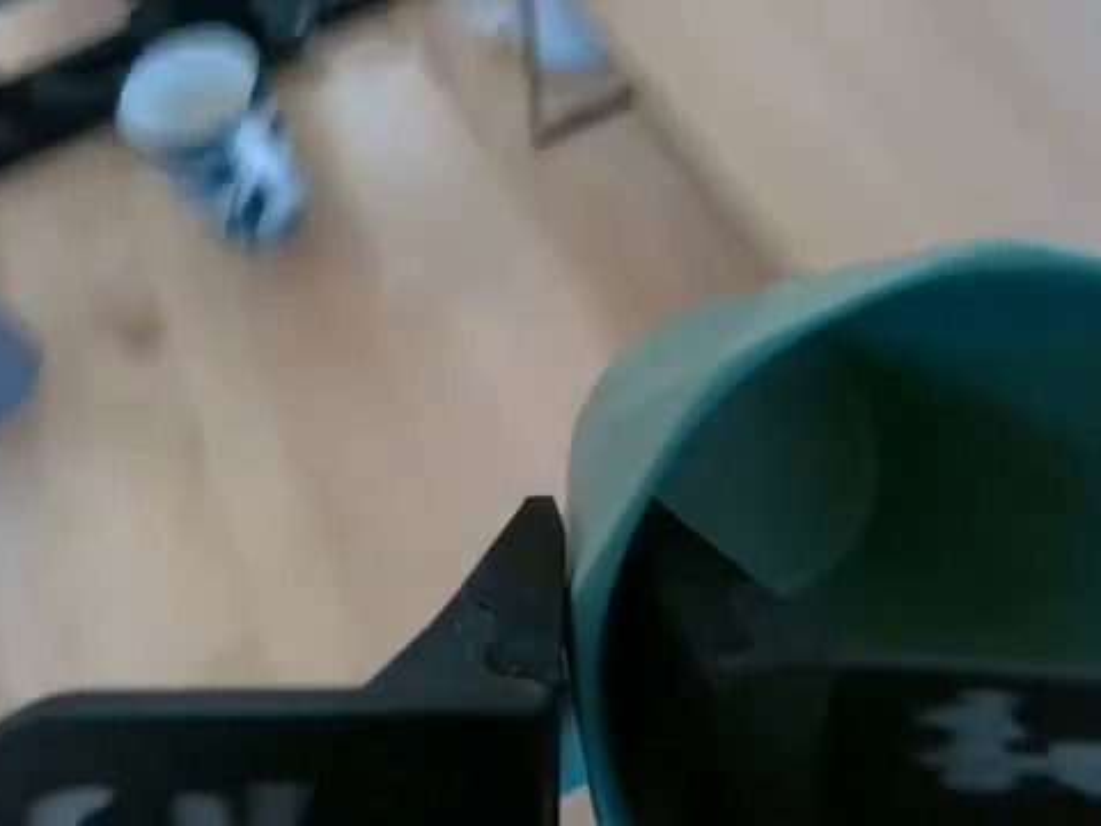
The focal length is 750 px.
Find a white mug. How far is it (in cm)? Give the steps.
Pixel: (200, 118)
Edge pixels: (153, 161), (281, 115)
Size in the image = sqrt((281 - 153)**2 + (161 - 115)**2) = 136 px
Real size ~ 7.3 cm
Depth = focal length * real size / size in the image = 750 * 7.3 / 136 = 40.3 cm
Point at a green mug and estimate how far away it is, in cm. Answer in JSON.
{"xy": [927, 425], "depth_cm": 13.7}
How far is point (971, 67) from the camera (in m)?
0.293
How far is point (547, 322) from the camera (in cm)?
44.1
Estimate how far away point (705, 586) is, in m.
0.076
